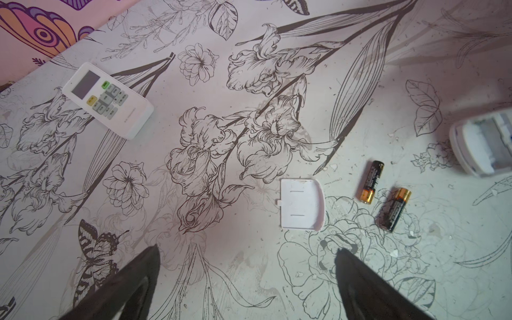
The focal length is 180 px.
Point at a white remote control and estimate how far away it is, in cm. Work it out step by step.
Pixel: (121, 109)
Opposite edges: (95, 117), (120, 82)
Size in the image = √((120 - 95)² + (117 - 82)²) = 43 px
Real size ≈ 5.3 cm
Depth = focal length × real size / size in the image = 180 × 5.3 / 43 = 22.2 cm
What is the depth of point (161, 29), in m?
0.279
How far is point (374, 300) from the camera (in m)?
0.067
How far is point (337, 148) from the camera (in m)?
0.202
